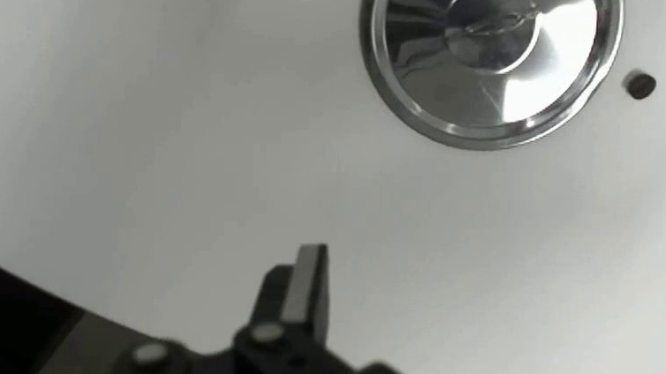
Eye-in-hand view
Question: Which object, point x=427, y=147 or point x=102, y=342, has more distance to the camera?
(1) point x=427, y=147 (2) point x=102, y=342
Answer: 2

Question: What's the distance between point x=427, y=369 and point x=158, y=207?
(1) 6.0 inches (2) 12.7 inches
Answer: 1

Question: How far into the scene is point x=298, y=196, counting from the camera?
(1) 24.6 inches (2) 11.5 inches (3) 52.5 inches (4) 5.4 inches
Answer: 2

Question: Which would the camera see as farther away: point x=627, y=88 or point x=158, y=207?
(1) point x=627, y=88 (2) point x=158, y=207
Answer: 2

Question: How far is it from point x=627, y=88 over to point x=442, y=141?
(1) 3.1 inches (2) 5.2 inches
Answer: 1

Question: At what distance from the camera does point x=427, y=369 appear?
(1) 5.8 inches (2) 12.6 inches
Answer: 2

